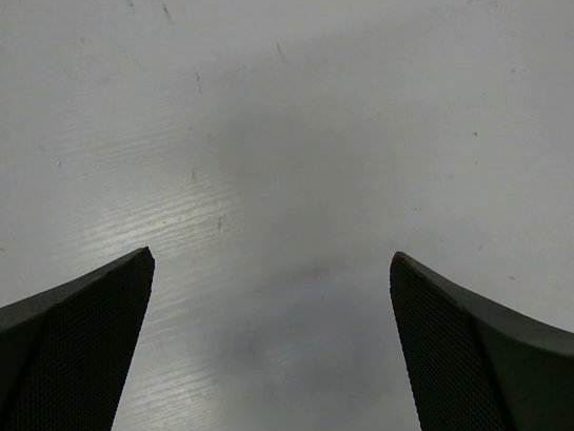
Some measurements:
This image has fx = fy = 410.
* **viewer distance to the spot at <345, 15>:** 0.311 meters
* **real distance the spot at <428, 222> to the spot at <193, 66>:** 0.205 meters
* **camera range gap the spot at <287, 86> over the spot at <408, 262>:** 0.171 meters
